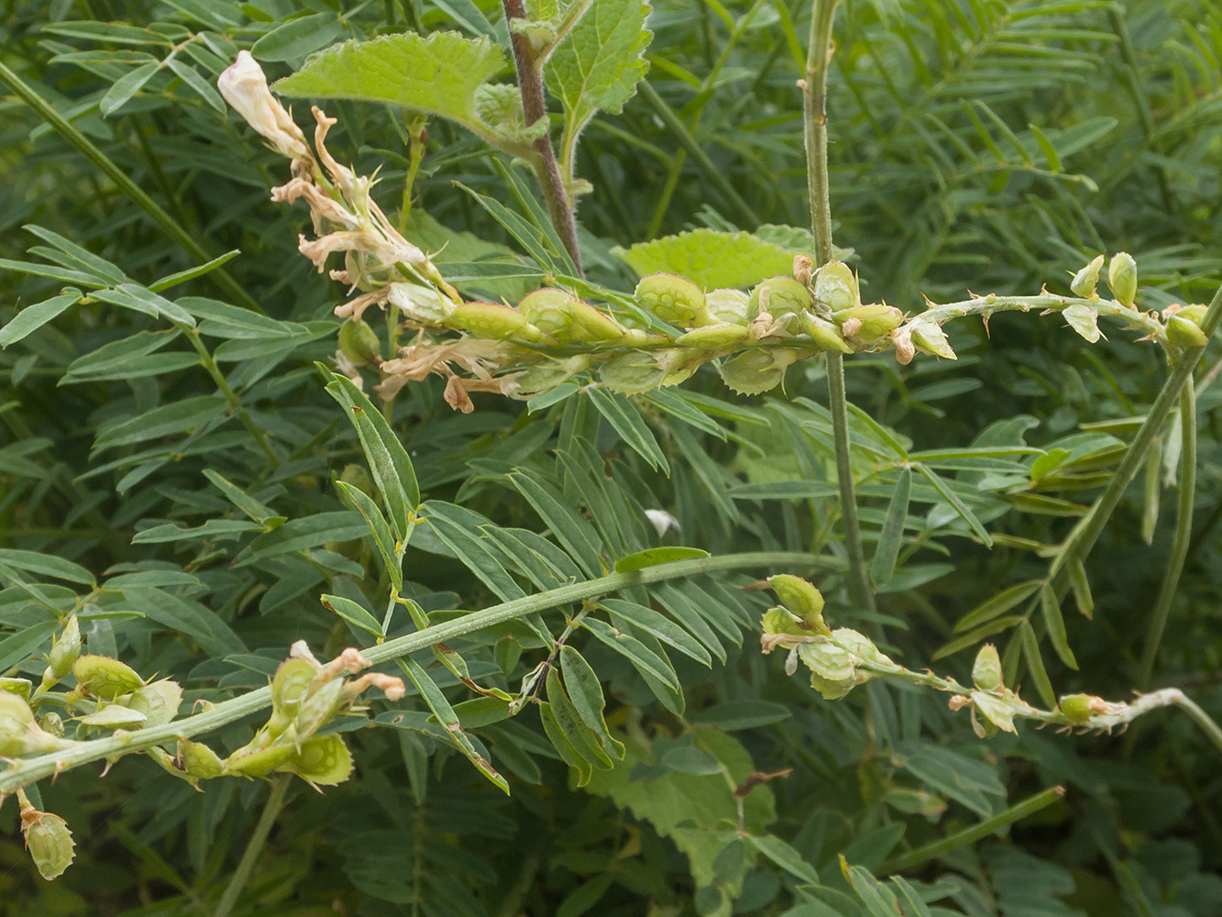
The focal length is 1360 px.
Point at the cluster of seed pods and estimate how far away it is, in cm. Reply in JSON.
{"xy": [653, 341], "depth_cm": 12.0}
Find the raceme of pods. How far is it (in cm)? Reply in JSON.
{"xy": [615, 330], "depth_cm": 11.7}
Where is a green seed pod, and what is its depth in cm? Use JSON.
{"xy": [491, 322], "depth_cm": 11.4}
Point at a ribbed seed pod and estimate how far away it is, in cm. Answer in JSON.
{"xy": [674, 300], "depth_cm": 12.1}
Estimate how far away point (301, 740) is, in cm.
10.8
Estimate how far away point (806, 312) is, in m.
0.12
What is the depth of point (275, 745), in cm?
10.9
